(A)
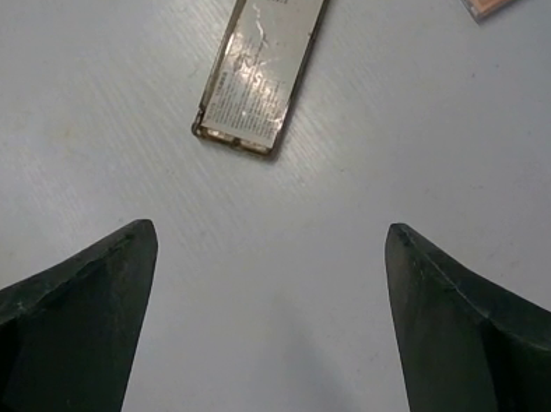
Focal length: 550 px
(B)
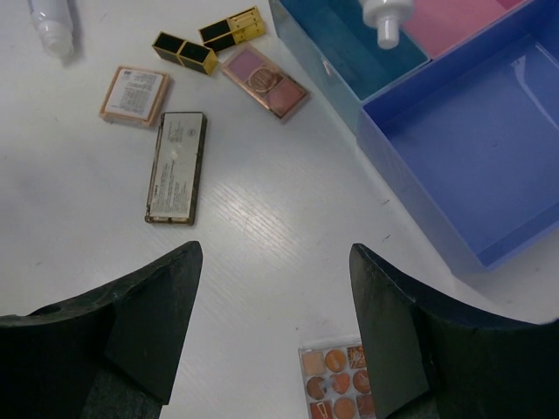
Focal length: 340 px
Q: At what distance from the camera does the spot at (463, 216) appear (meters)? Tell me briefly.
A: 0.329 meters.
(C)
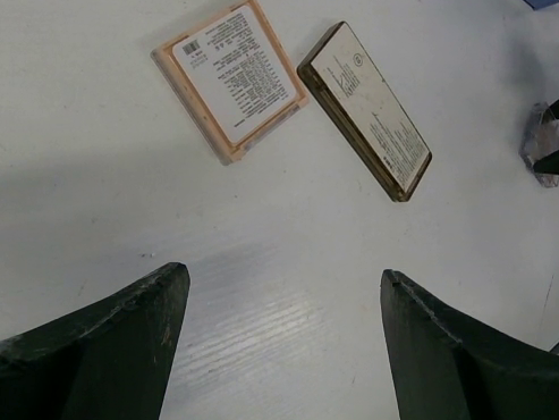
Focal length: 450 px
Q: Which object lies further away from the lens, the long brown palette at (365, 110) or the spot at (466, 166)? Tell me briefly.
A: The spot at (466, 166).
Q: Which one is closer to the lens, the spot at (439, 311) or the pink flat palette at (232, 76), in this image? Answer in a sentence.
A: The spot at (439, 311) is the nearer one.
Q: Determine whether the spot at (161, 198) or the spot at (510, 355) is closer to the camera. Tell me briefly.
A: Should be the spot at (510, 355).
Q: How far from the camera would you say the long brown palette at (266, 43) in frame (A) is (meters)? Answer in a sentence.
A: I'd say 0.320 meters.
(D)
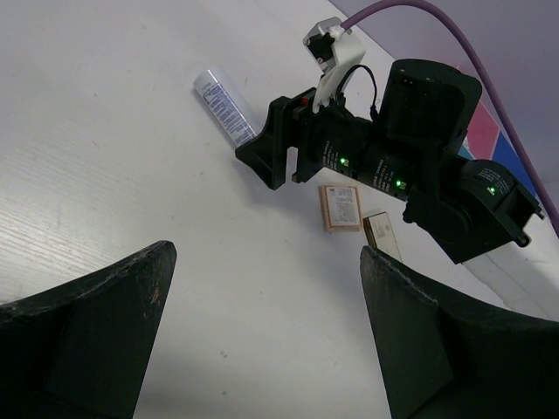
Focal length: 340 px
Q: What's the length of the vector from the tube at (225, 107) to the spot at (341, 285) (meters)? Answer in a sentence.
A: I'd say 0.291 meters.
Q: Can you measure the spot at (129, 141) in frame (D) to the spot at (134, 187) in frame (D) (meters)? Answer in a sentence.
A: It's about 0.053 meters.
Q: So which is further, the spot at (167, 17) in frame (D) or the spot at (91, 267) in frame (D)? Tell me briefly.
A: Farther: the spot at (167, 17) in frame (D)
